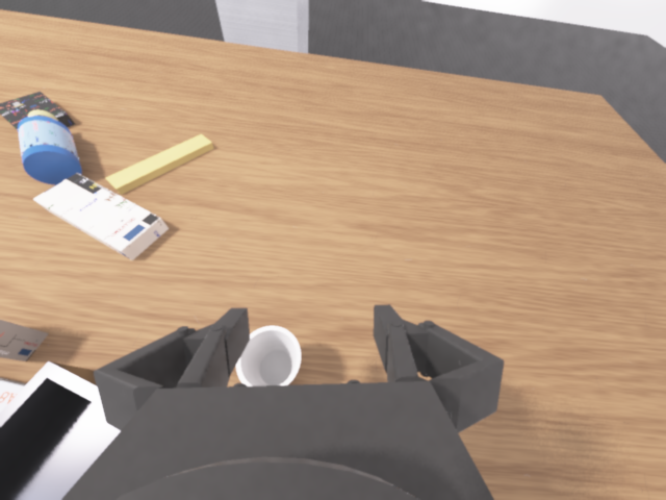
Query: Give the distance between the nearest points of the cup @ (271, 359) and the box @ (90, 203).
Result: Around 19 cm.
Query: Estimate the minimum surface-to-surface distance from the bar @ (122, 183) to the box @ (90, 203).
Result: Around 1 cm.
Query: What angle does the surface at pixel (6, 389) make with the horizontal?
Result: Around 1 deg.
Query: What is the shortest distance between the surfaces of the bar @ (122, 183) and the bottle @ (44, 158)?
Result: Around 3 cm.
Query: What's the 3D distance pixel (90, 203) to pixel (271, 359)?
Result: Around 30 cm.
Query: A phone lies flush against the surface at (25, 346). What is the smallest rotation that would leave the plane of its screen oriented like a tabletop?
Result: Around 90 deg.
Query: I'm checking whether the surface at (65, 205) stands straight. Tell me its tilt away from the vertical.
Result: Around 90 deg.
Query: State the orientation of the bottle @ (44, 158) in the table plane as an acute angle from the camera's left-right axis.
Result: Around 56 deg.
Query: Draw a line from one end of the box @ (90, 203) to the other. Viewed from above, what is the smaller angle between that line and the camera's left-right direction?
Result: Around 27 deg.
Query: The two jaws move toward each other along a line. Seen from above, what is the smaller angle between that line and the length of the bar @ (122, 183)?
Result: Around 48 deg.
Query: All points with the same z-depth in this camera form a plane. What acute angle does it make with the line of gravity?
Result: Around 58 deg.
